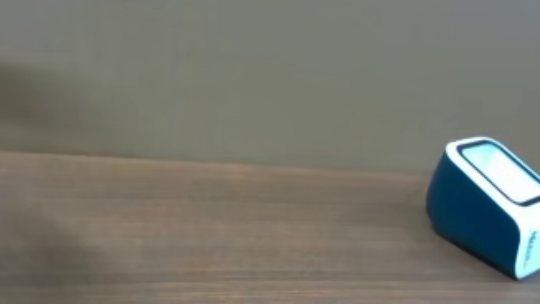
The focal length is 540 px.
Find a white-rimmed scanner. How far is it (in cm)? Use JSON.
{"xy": [496, 209], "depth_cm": 46.5}
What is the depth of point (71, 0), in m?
0.524
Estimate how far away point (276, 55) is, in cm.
57.7
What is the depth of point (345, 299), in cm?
42.3
